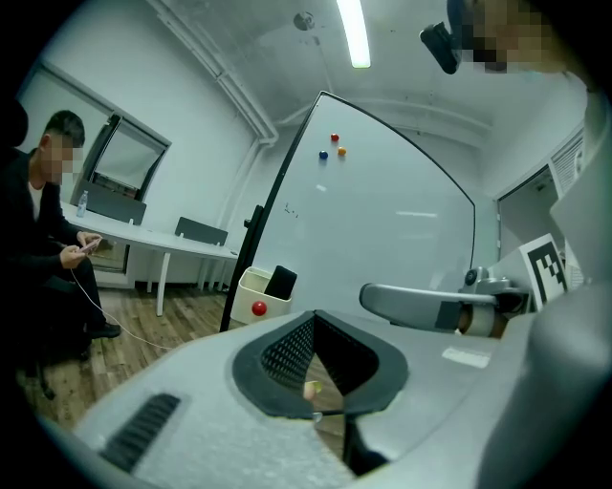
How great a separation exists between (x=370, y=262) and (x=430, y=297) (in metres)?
0.40

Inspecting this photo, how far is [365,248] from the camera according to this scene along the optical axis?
0.44 meters

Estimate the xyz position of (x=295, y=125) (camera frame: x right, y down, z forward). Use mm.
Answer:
(-239, -2242, 2297)

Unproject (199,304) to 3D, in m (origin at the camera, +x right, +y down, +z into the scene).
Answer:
(-1.457, 0.820, 1.575)

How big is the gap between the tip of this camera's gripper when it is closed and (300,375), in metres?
0.05

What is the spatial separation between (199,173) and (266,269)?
205.2 centimetres

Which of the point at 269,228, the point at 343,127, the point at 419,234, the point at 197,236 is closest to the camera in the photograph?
the point at 269,228

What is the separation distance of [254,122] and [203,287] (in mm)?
2769

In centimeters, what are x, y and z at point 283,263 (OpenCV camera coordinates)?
(-6.9, 5.6, 39.5)

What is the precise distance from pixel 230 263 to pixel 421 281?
2.64 meters

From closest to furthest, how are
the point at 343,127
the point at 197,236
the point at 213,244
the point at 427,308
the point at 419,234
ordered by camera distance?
the point at 427,308 → the point at 343,127 → the point at 419,234 → the point at 197,236 → the point at 213,244

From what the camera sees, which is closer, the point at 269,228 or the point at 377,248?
the point at 269,228

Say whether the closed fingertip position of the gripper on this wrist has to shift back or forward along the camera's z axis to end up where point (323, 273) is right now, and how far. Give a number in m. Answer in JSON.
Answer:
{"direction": "forward", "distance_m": 0.306}

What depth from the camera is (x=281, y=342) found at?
0.07 m

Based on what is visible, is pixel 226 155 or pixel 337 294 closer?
pixel 337 294

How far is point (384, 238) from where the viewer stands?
0.46 m

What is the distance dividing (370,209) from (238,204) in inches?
92.30

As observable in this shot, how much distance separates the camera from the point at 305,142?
16.40 inches

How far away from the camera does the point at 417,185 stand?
503 mm

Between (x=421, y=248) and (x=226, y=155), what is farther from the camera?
(x=226, y=155)

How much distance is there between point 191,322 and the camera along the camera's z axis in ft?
3.88

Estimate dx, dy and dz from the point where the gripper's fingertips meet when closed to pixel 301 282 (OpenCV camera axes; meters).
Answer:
(-0.027, 0.059, 0.293)

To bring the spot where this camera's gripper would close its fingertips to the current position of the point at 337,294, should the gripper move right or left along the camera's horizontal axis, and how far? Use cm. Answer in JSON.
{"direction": "right", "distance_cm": 7.9}

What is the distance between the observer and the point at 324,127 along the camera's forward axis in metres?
0.43

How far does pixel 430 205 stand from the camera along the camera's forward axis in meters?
0.52

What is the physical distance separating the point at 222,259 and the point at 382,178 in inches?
72.40

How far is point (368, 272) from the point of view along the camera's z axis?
0.44m
